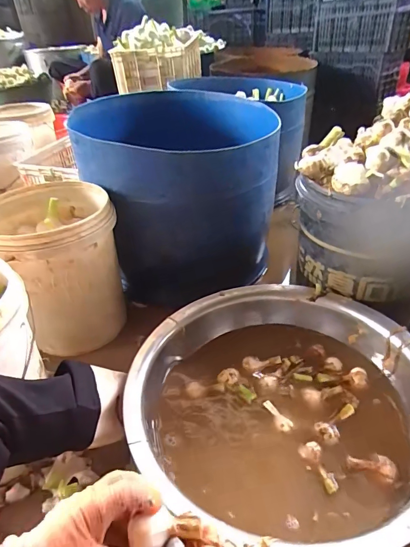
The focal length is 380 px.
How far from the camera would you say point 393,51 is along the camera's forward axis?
2193mm

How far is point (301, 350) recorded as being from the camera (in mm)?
864

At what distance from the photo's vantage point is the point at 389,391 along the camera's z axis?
76.1 centimetres

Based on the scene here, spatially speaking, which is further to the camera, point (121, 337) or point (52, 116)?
point (52, 116)

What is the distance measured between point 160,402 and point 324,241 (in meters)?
0.515

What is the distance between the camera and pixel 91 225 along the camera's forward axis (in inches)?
33.79

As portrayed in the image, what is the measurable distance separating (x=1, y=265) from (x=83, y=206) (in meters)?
0.367

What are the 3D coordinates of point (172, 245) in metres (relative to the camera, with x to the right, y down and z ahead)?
(-0.093, -0.081, 1.105)

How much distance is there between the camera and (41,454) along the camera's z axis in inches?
23.16

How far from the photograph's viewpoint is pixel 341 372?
2.656ft

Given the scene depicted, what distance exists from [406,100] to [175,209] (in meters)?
0.857

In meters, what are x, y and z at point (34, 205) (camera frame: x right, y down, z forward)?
(-0.473, -0.189, 1.063)

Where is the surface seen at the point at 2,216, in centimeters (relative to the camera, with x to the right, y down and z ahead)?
(-55.9, -15.7, 105.4)

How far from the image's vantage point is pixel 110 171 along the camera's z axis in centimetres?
100.7

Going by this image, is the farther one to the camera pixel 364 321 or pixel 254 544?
pixel 364 321

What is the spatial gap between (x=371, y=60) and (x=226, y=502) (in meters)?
2.474

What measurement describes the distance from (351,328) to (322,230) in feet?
0.752

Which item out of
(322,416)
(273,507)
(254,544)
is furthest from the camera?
(322,416)

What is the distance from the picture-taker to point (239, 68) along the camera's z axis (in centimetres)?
254.5

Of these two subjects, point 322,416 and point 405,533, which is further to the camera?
point 322,416

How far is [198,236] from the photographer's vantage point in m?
1.101

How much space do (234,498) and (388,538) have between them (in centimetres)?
23.4

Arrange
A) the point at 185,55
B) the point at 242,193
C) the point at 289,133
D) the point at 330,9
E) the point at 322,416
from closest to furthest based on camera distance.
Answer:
the point at 322,416
the point at 242,193
the point at 289,133
the point at 185,55
the point at 330,9
